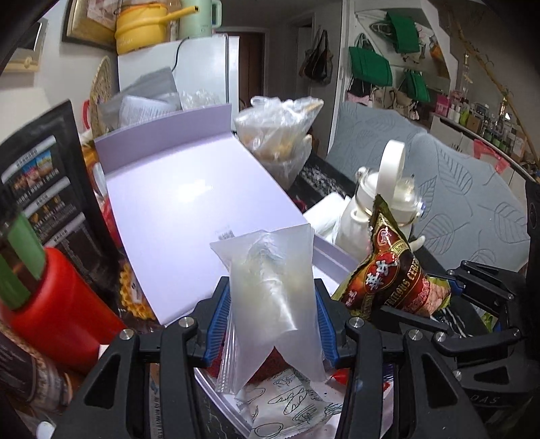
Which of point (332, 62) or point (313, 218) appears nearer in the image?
point (313, 218)

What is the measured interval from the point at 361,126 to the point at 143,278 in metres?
0.882

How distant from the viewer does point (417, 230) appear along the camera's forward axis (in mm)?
424

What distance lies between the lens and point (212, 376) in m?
0.155

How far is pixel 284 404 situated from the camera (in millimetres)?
111

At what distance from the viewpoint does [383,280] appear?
9.8cm

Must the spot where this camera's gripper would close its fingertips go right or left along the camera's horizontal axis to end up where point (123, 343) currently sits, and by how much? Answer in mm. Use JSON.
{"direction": "left", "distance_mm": 56}

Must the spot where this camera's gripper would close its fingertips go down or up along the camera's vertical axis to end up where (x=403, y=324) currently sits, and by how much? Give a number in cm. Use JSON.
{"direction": "down", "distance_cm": 2.0}

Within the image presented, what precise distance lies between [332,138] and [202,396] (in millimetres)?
2126

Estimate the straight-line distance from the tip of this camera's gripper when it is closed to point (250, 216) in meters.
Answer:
0.137

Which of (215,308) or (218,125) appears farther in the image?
(218,125)

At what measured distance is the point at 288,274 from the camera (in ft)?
0.328

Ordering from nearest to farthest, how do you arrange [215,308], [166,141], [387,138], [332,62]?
[215,308], [166,141], [387,138], [332,62]

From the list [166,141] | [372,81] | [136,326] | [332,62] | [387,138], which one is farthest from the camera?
[332,62]

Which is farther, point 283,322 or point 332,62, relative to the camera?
point 332,62

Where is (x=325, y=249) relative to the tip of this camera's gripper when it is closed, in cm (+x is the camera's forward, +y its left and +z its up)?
(14.3, -7.7, 0.6)

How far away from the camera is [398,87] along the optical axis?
154.6cm

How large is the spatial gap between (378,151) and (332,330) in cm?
77.4

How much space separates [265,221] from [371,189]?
0.134 metres

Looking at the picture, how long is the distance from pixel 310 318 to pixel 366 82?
6.605 ft

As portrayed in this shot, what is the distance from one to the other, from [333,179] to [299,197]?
0.148m

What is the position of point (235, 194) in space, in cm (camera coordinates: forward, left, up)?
(26.5, 4.4, 4.4)

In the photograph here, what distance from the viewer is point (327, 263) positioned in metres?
0.280

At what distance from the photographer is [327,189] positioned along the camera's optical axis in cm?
48.9

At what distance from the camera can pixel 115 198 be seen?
8.17 inches

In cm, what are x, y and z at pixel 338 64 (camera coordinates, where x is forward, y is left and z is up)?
(132.4, -61.4, 144.1)

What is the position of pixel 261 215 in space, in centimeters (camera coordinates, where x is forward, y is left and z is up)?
(26.2, 1.0, 1.7)
